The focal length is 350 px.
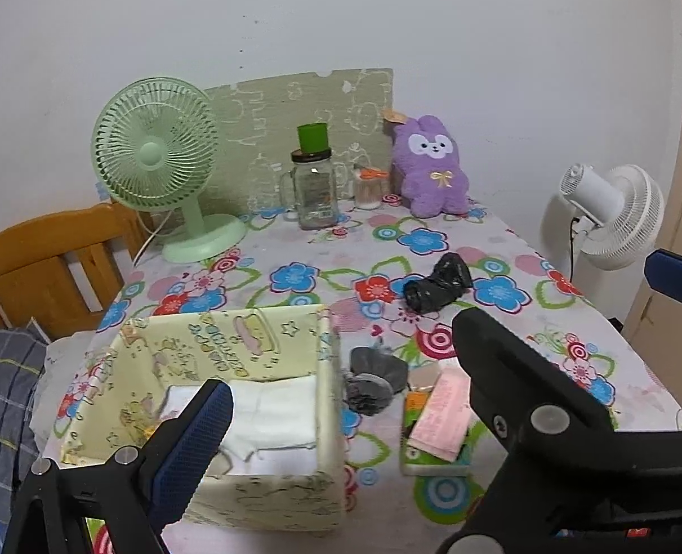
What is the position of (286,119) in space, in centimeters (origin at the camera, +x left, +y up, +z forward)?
(11.2, 31.3, 63.4)

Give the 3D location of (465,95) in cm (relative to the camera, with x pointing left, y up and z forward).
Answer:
(-26.2, 39.5, 64.1)

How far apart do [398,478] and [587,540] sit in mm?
239

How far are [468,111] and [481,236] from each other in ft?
1.05

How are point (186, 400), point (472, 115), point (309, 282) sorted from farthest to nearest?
point (472, 115) → point (309, 282) → point (186, 400)

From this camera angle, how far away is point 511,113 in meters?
0.67

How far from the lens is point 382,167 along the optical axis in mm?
713

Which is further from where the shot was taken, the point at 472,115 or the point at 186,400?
the point at 472,115

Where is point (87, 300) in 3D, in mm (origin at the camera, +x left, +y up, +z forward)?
(688, -58, 752)

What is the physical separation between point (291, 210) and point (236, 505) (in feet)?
2.00

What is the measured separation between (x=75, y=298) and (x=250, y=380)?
0.76 metres

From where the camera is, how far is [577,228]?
0.67 meters

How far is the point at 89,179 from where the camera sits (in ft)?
1.99

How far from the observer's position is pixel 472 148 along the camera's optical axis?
708 millimetres

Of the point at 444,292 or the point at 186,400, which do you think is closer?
the point at 186,400

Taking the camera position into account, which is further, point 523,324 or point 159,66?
point 159,66

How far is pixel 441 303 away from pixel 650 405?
0.902 feet

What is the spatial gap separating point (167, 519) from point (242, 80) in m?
0.69

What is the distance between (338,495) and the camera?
167mm

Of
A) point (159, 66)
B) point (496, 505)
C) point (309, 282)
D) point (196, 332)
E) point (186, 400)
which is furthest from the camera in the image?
point (159, 66)

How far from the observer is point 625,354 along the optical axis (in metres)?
0.29

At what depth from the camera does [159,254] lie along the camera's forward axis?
0.60 m

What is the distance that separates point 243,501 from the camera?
159 mm
